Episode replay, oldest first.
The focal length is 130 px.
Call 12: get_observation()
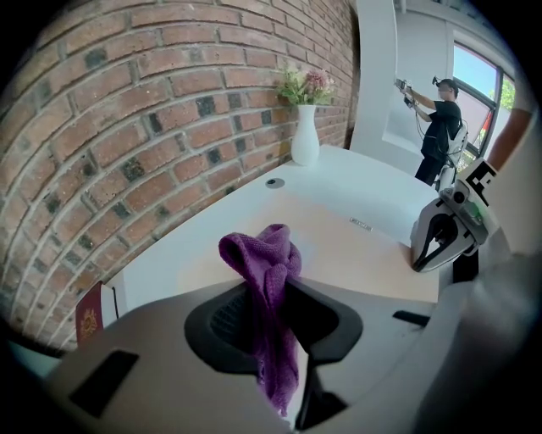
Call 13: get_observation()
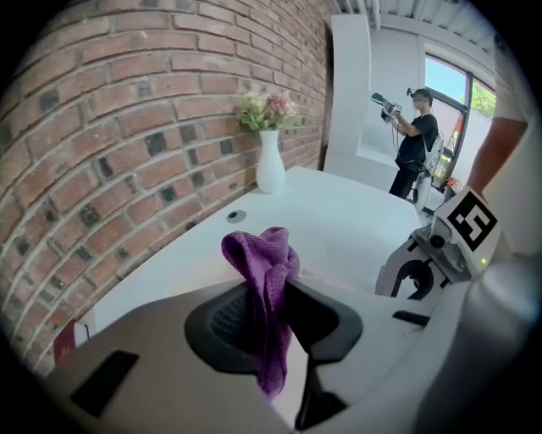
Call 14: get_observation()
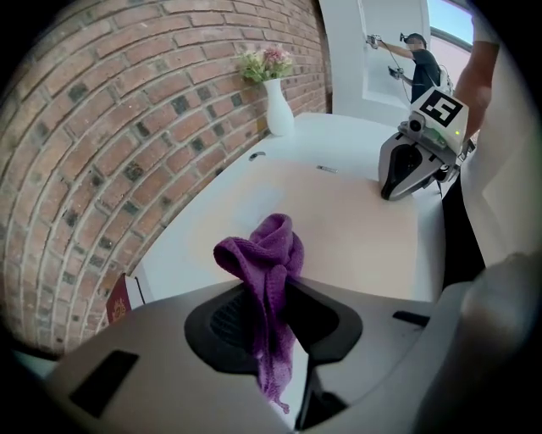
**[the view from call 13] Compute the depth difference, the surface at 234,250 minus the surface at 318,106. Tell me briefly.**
Roughly -0.635 meters.

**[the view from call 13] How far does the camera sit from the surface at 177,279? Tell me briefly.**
About 0.220 meters from the camera.

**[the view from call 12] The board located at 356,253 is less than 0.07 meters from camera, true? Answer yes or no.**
No.

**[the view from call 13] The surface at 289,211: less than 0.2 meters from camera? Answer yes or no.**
No.

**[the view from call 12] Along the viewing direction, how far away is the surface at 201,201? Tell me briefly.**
0.329 meters, roughly.

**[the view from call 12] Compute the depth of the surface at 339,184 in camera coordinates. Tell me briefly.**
About 0.362 meters.

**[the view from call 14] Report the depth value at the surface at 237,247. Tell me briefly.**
About 0.091 meters.

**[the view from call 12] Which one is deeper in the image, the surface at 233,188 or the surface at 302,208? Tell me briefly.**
The surface at 233,188, by depth.

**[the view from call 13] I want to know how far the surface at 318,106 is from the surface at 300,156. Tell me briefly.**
0.436 meters or so.

